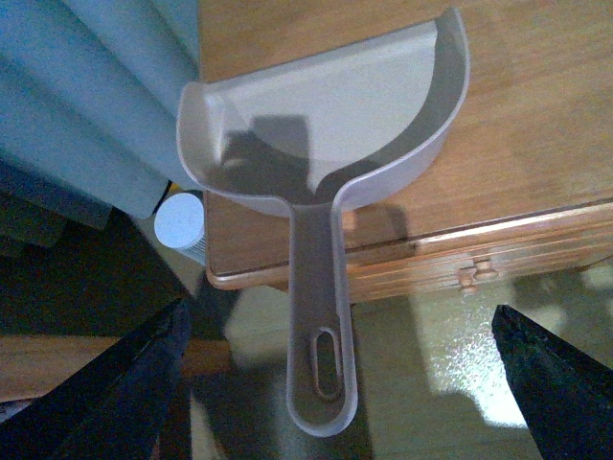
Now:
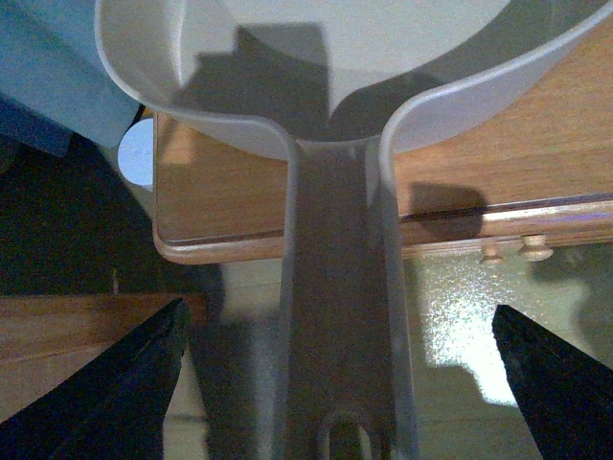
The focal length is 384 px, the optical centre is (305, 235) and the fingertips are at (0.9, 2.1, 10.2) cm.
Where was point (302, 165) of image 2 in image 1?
[293, 221]
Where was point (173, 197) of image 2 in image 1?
[219, 245]
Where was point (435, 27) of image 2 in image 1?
[376, 129]
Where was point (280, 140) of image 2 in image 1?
[284, 205]
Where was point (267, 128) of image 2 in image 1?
[275, 203]
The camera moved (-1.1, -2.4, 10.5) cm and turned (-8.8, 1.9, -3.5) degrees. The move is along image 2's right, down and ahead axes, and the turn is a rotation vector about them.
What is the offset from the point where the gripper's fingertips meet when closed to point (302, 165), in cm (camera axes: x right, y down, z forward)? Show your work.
Match in image 1: (293, 221)
Lens distortion: small, but there's too little parallax to triangulate reliably
Depth by eye ≈ 11.9 cm
Right of the camera = (x − centre x) × depth / focal length = (302 − 305) × 11.9 / 384 = -0.1 cm
Down from the camera = (y − centre y) × depth / focal length = (165 − 235) × 11.9 / 384 = -2.2 cm
Offset = (right, down, depth) − fingertips = (-0.1, -2.2, 11.9) − (0.9, 2.1, 10.2) = (-1.0, -4.3, 1.7) cm
Between the fingers? no
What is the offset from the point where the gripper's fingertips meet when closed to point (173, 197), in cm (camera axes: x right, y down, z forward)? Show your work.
Match in image 1: (219, 245)
Lens distortion: small
Without the rotation = (219, 245) rotated by (8.8, -1.9, 3.5) degrees = (206, 180)
Disparity in x = 206 − 173 = 33 px
Pixels from centre = 206 − 305 = -99 px
Depth = (focal length × move right − pixels from centre × move ahead) / disparity = (384 × (-1.1) − (-99) × 10.5) / 33 = (-422.4 − (-1039.5)) / 33 = 617.1 / 33 = 18.7 cm
Right of the camera = (x − centre x) × depth / focal length = (173 − 305) × 18.7 / 384 = -6.4 cm
Down from the camera = (y − centre y) × depth / focal length = (197 − 235) × 18.7 / 384 = -1.9 cm
Offset = (right, down, depth) − fingertips = (-6.4, -1.9, 18.7) − (0.9, 2.1, 10.2) = (-7.3, -4.0, 8.5) cm
Between the fingers? no
